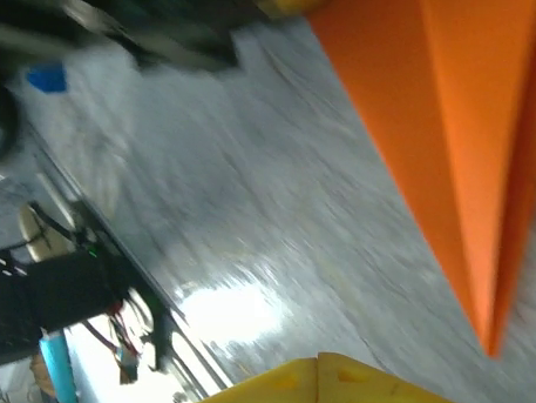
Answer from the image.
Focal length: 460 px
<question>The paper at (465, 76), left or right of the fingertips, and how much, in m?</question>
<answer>Probably 0.036 meters right.</answer>
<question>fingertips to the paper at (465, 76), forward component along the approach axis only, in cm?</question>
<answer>4.4 centimeters in the pointing direction.</answer>
